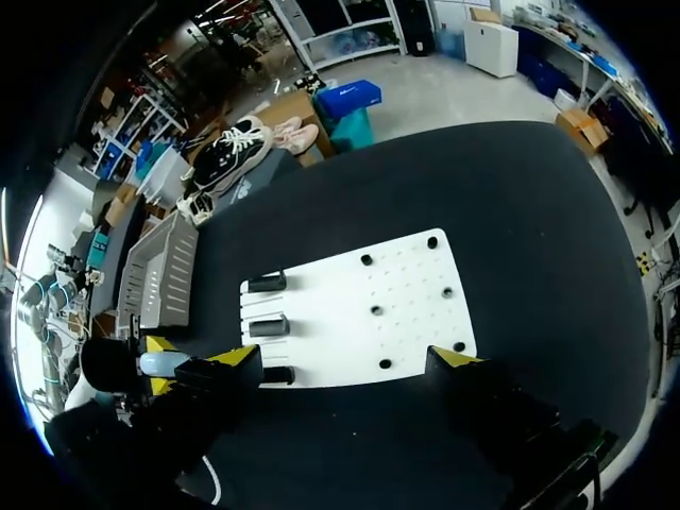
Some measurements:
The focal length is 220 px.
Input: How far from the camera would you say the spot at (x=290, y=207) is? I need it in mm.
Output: Its depth is about 349 millimetres.
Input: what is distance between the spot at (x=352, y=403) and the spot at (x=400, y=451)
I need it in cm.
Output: Close to 8.7 centimetres.
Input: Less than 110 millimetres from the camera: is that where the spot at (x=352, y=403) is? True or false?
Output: false
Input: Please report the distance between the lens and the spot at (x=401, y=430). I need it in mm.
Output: The camera is 199 millimetres from the spot at (x=401, y=430).
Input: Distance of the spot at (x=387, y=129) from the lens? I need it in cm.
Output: I'd estimate 133.5 centimetres.
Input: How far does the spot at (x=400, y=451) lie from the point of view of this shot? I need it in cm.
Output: Somewhere near 19.1 centimetres.
